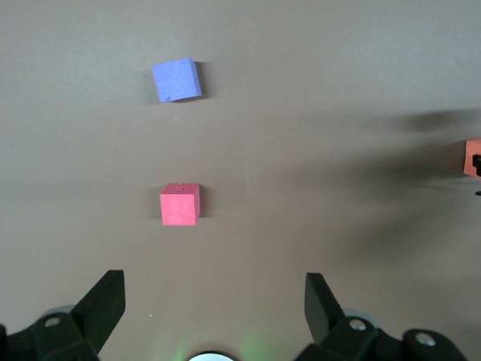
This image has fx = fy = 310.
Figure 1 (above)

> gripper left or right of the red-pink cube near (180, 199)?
right
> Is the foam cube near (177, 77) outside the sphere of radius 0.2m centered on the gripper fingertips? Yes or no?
Yes
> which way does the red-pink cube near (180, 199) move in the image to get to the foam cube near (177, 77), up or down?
up
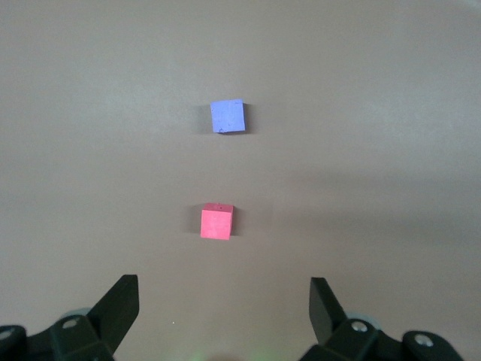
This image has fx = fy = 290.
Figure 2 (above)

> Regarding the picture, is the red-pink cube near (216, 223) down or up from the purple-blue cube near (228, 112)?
down
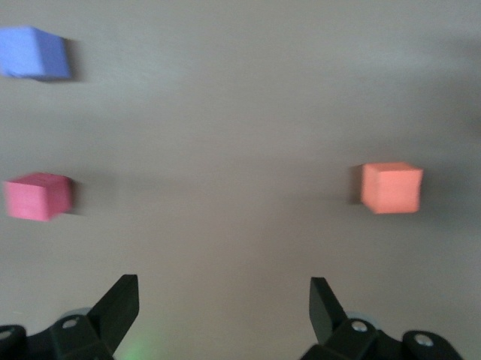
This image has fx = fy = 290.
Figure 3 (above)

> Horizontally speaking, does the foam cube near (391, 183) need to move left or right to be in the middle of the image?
left
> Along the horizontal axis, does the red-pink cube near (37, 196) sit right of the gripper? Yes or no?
No
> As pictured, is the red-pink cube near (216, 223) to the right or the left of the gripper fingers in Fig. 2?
left
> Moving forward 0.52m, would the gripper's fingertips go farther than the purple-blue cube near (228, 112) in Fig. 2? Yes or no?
Yes
